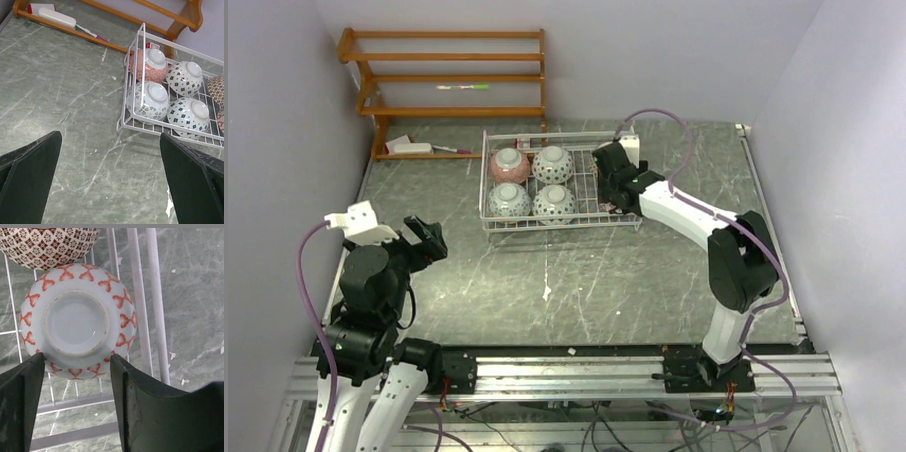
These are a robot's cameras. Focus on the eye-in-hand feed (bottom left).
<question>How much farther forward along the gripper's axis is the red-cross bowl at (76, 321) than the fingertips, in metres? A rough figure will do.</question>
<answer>0.02 metres.</answer>
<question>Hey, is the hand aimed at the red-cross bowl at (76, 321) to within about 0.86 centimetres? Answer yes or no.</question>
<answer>No.</answer>
